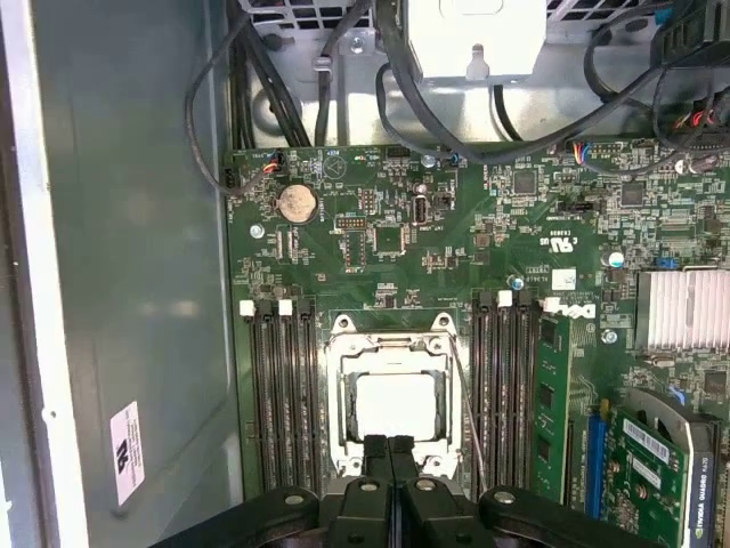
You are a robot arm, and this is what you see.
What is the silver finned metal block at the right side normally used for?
Drawing heat away from a chip
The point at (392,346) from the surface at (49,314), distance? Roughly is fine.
7 inches
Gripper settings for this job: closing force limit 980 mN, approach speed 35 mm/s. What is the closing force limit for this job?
The closing force limit is 980 mN.
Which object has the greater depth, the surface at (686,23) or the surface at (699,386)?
The surface at (699,386)
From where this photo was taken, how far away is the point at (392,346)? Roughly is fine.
10 inches
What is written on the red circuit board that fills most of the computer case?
The main circuit board is green, not red, and most of its printing is too small to read.
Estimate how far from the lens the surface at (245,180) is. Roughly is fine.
10 inches
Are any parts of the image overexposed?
Yes, the metal square in the processor socket and the white box at the top are washed out to white.
